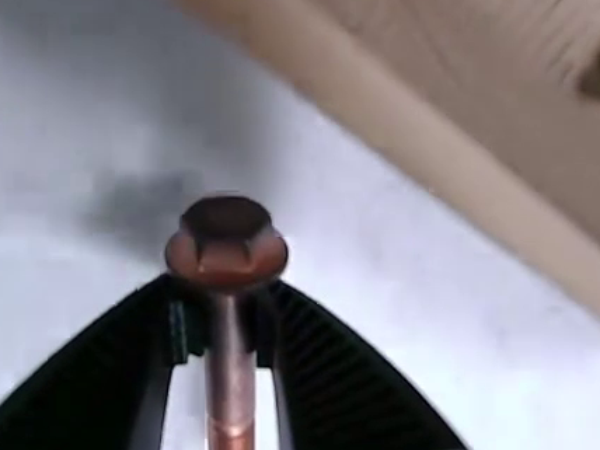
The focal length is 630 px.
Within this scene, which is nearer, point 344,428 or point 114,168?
point 344,428

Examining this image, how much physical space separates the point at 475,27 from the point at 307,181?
43mm

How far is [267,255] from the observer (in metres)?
0.109

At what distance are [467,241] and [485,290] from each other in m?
0.015

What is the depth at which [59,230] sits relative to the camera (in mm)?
122

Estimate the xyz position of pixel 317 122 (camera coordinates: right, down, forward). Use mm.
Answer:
(3, -20, 125)

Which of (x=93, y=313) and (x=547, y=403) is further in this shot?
(x=547, y=403)

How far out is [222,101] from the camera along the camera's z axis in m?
0.118

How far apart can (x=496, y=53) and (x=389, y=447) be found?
0.075 meters

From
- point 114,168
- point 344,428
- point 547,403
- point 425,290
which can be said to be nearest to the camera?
point 344,428

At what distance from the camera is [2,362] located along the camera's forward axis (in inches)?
5.17

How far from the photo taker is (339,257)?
13.9 centimetres

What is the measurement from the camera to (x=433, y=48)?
119 millimetres

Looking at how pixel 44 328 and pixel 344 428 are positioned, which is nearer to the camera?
pixel 344 428

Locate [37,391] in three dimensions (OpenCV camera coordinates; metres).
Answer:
(-0.038, 0.024, 0.092)

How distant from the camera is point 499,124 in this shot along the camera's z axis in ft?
0.421

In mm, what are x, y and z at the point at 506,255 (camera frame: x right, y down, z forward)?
(47, 7, 149)

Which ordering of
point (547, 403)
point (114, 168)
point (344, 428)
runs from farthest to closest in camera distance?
point (547, 403) → point (114, 168) → point (344, 428)

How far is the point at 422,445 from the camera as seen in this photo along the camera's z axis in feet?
0.285

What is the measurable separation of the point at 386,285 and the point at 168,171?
5.6 cm

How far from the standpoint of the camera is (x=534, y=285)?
0.154 meters
